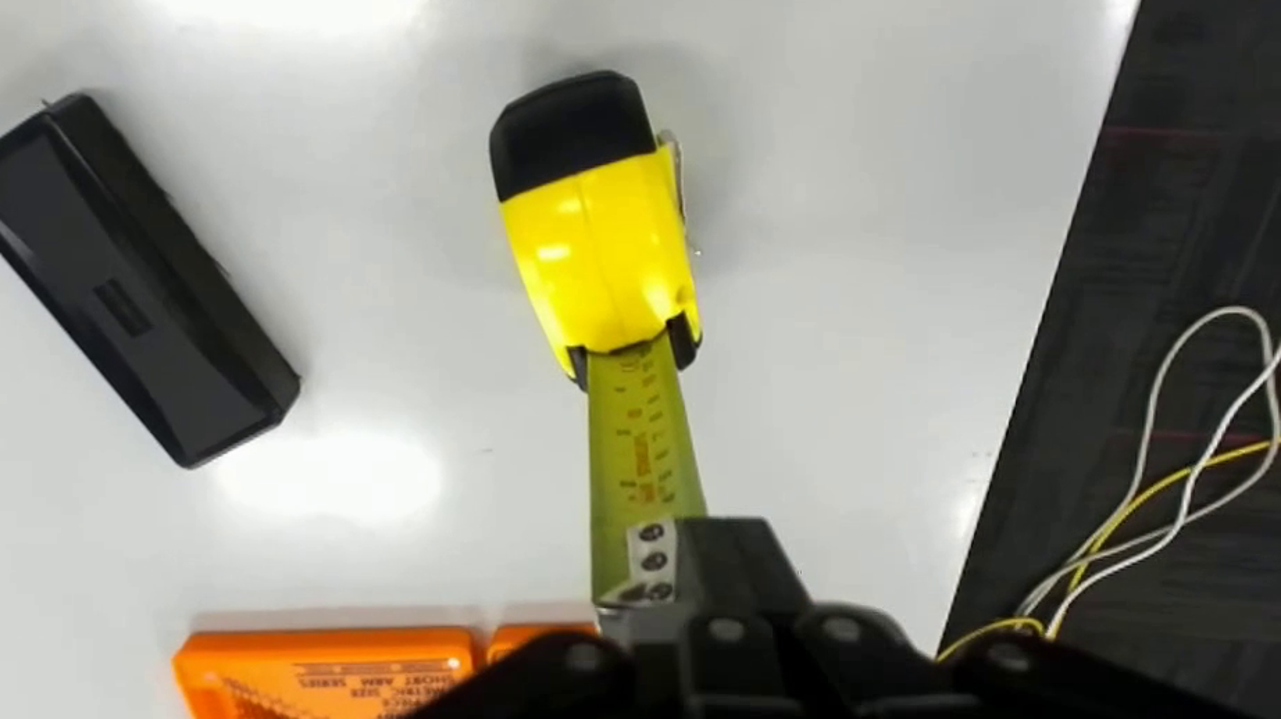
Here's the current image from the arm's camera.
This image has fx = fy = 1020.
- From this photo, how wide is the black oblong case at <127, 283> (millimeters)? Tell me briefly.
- It's about 53 millimetres across.
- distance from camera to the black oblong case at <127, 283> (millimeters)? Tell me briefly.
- Somewhere near 330 millimetres.
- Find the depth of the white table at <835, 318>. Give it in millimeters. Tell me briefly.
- 353 millimetres, roughly.
